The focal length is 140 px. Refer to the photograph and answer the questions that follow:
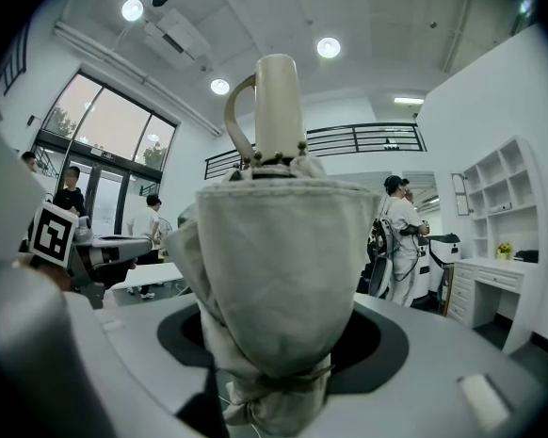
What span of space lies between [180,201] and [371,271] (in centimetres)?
470.0

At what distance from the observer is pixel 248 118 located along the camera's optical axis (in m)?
3.955

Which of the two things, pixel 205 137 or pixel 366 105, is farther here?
pixel 205 137

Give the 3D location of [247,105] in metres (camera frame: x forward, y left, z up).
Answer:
(3.741, 0.872, 3.530)

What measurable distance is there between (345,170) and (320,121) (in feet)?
5.440

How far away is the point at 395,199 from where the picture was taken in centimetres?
107.3

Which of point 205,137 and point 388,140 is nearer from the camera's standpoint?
point 388,140

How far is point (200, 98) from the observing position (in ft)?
11.428

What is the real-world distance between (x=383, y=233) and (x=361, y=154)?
201.7cm

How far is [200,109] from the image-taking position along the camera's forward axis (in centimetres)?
362.9

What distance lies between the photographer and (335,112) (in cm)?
293.5

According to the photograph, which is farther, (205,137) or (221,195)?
(205,137)

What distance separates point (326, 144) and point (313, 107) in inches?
54.00

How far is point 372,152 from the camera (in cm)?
229.1

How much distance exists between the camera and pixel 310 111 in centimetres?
323.4

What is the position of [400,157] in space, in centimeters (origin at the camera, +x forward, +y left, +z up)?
(204.1, -241.1, 119.5)

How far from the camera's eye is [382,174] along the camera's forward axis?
2.260 meters

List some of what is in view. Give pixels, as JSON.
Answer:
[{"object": "cream handle", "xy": [277, 105]}]
